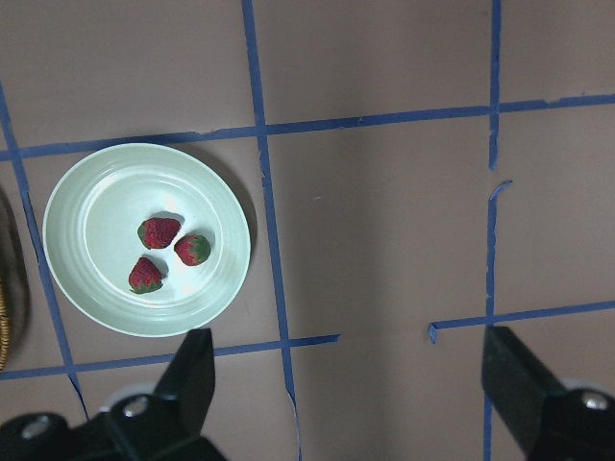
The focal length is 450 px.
How far back from the lens is the plate at x=96, y=193?
[a] 12.2 cm [b] 23.1 cm [c] 6.4 cm [d] 43.8 cm
d

Find the distance between the point at x=407, y=181 and the camera.
[a] 31.2 cm [b] 47.1 cm
b

distance from camera to the point at x=100, y=314?
[a] 32.0 cm [b] 95.4 cm [c] 46.1 cm [d] 66.3 cm
c

How far from the camera would you say the point at x=172, y=299 is?
[a] 33.2 cm [b] 68.0 cm [c] 47.5 cm [d] 23.1 cm
c

How far away does the point at x=476, y=32 sit from the point where this was shot?
[a] 75.6 cm [b] 43.8 cm [c] 130.5 cm [d] 225.2 cm
b

Tell me how far into the scene the point at x=258, y=433 sits, measured from the camera.
[a] 26.6 cm [b] 53.7 cm
b

camera to the point at x=463, y=383 distance pls
[a] 54.7 cm [b] 28.6 cm [c] 7.9 cm [d] 15.0 cm
a

What's the z-distance of the point at x=486, y=282 from the camera?
[a] 97.4 cm [b] 51.2 cm
b

